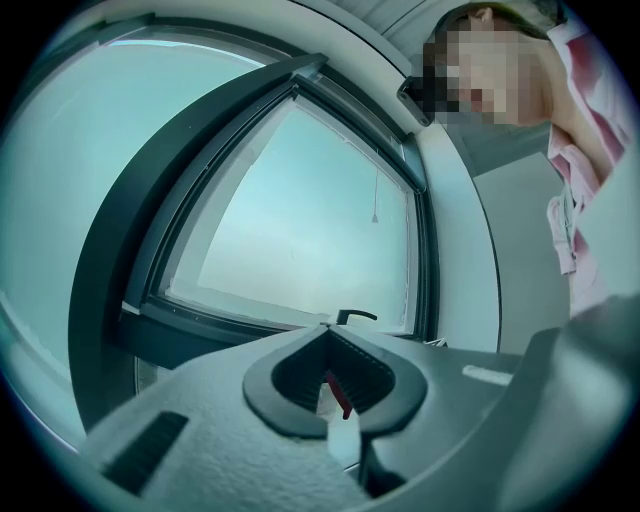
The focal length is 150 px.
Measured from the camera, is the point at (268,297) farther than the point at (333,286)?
No
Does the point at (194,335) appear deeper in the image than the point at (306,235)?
No
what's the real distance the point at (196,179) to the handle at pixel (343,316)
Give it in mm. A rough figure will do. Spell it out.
Four hundred twenty-eight millimetres
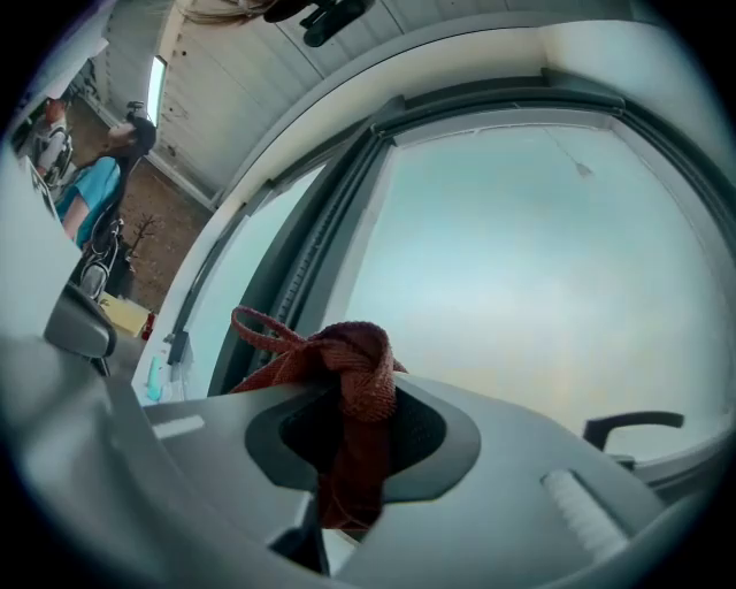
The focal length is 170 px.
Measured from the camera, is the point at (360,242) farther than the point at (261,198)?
No
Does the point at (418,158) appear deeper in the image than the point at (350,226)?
Yes
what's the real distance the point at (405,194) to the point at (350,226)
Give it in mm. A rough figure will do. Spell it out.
One hundred sixty-four millimetres
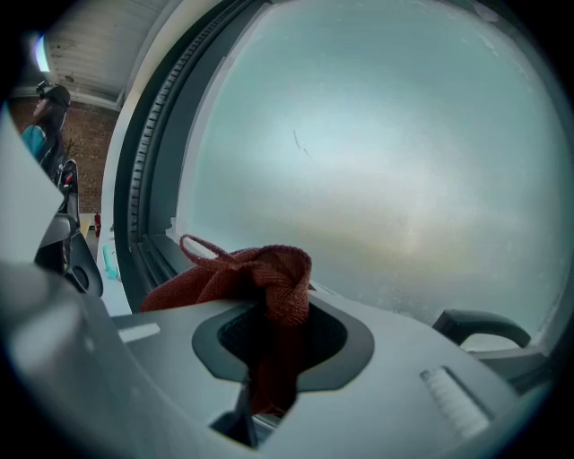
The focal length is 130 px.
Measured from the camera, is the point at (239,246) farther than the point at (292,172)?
Yes
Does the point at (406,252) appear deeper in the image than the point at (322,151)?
No
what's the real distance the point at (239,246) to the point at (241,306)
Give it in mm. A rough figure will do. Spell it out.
Eighty-three millimetres
